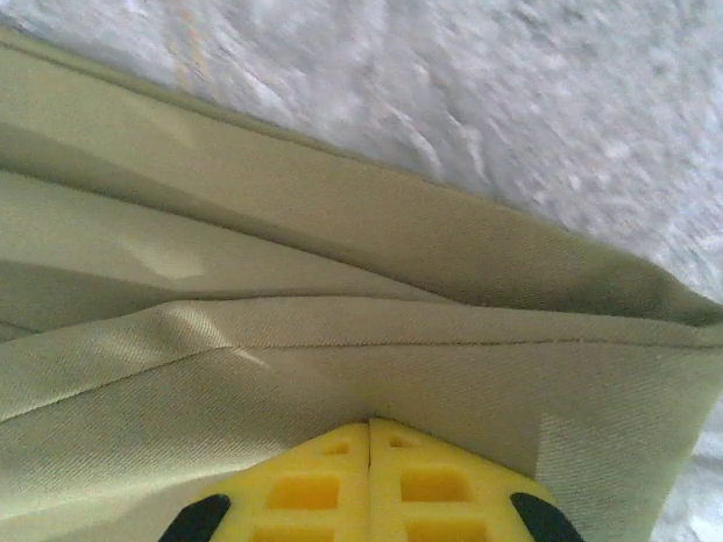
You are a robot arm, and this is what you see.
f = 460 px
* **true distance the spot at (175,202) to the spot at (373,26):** 5 cm
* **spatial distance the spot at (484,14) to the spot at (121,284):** 9 cm
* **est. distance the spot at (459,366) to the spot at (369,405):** 2 cm
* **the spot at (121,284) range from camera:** 9 cm
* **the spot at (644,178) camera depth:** 8 cm
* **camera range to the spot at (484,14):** 7 cm
